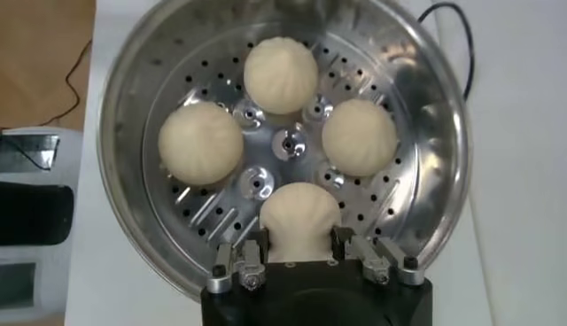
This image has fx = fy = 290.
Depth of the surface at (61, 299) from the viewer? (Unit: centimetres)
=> 78.8 cm.
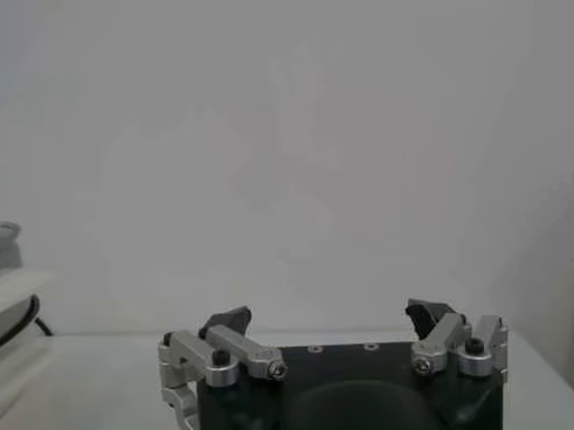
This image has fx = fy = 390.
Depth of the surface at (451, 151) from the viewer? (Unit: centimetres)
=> 49.4 cm.
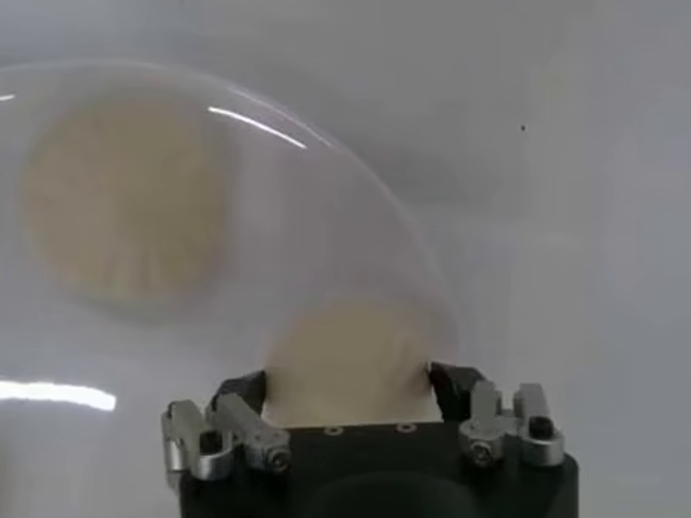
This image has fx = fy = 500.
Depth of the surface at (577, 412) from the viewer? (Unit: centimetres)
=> 30.7 cm.
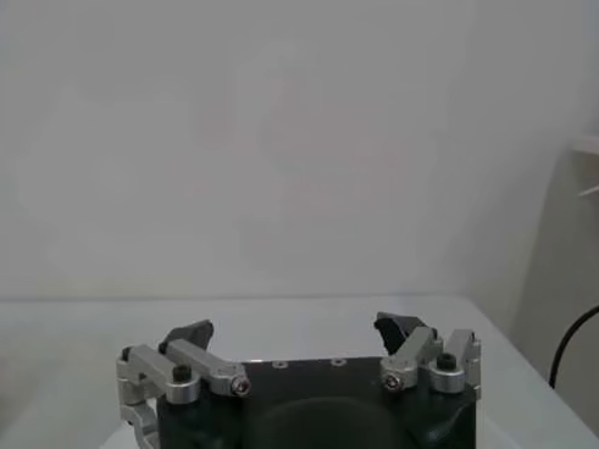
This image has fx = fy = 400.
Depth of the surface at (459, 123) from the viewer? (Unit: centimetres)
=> 51.9 cm.
